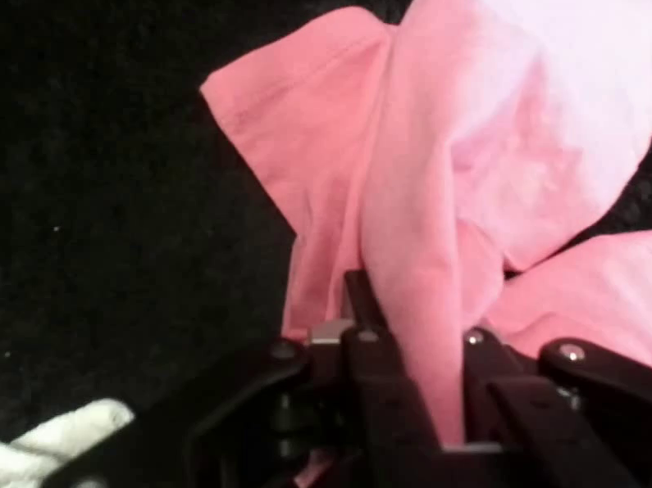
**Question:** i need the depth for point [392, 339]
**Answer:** approximately 13.0 centimetres

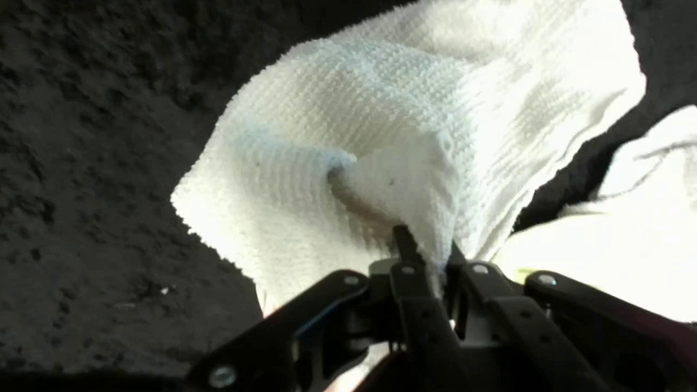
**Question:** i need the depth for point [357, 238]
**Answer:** approximately 16.5 centimetres

